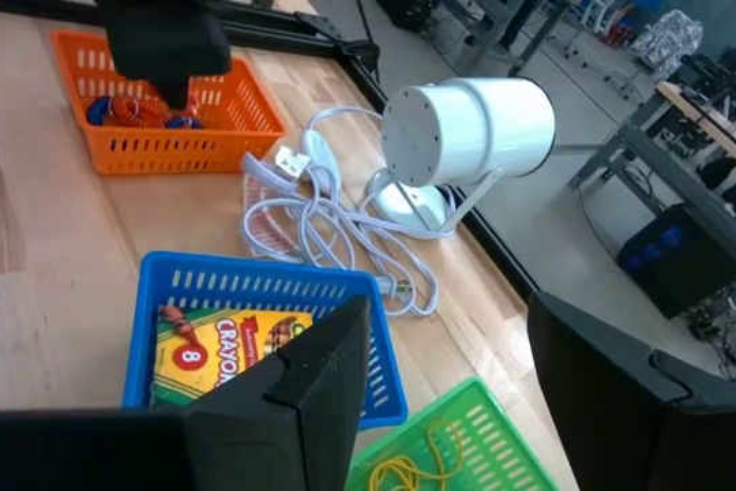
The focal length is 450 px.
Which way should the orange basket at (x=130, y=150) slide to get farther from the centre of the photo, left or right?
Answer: Left
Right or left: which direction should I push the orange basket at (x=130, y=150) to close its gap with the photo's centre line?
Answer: Right
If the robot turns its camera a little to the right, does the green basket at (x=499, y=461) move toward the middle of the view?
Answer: Yes
